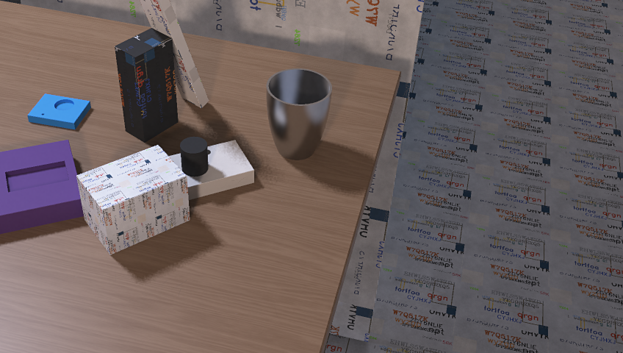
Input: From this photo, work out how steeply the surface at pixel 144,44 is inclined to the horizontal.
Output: 0 degrees
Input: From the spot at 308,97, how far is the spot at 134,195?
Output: 32 centimeters
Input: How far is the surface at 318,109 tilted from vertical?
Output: 1 degree
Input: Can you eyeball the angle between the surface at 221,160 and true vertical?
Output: 90 degrees
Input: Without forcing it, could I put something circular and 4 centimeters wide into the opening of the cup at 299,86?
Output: yes
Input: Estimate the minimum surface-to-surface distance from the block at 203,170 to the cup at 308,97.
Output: 5 centimeters
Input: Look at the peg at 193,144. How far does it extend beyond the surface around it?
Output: 4 centimeters
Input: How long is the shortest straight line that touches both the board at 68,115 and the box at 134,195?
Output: 18 centimeters
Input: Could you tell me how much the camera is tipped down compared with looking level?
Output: 41 degrees
